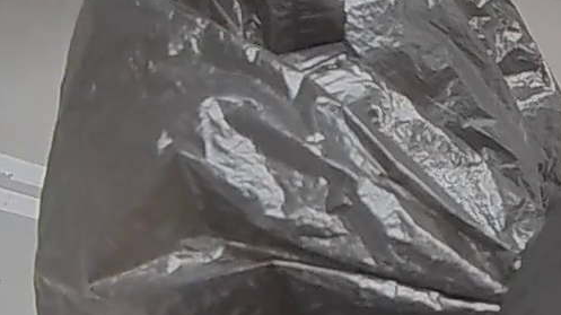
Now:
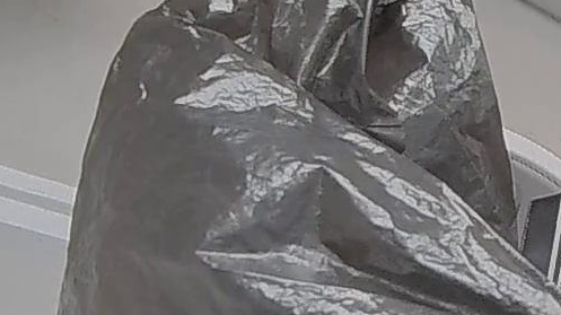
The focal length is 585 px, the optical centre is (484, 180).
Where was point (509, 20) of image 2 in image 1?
[553, 15]
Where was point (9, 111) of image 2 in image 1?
[36, 112]
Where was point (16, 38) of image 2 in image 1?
[42, 38]
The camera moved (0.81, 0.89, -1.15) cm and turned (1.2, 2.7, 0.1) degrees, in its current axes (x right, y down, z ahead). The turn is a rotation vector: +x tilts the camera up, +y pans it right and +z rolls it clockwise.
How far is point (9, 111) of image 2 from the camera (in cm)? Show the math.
Match in image 1: (36, 112)
Lens distortion: too large to triangulate
Depth by eye ≈ 34.7 cm
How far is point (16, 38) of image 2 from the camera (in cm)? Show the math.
Match in image 1: (42, 38)
Lens distortion: too large to triangulate
Depth by eye ≈ 36.8 cm
